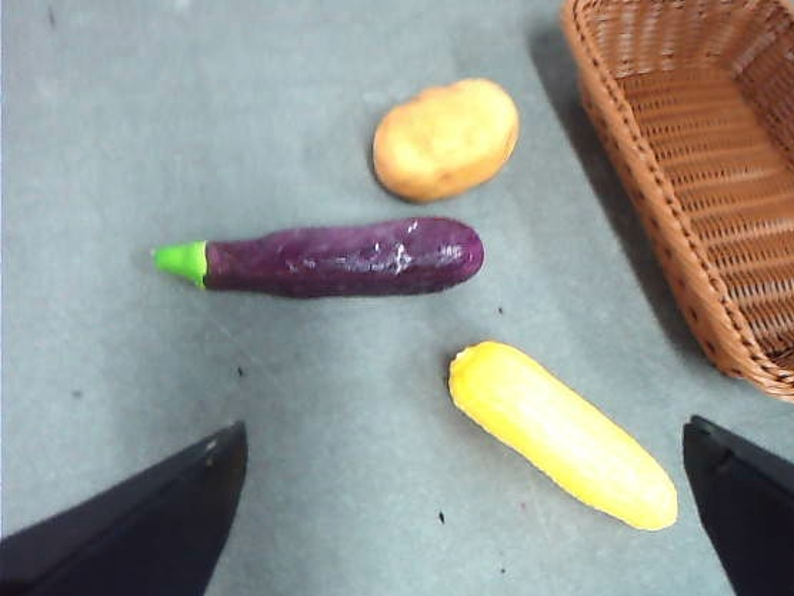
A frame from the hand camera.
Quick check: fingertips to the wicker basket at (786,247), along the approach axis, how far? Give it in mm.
~319 mm

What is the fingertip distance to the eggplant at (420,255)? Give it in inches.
~9 in

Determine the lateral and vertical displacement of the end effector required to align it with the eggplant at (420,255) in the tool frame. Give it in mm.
left by 25 mm / down by 21 mm

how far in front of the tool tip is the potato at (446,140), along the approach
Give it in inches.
~10 in

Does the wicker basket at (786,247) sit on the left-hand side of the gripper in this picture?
no

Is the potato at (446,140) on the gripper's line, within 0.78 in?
no

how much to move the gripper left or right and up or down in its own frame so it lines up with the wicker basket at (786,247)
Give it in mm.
right by 218 mm / down by 45 mm

